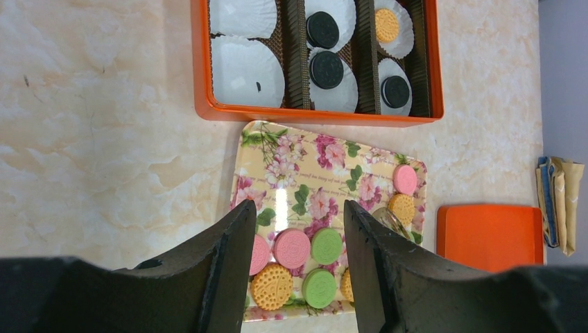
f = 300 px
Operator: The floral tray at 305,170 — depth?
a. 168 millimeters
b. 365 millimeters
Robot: b
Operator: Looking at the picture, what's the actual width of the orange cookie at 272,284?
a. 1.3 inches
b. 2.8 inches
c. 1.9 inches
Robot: c
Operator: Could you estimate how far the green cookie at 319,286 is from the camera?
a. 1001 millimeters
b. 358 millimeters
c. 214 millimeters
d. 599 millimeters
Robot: b
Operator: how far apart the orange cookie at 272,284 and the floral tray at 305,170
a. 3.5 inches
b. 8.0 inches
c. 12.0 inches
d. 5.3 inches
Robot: d
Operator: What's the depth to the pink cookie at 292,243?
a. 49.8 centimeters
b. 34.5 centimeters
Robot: b
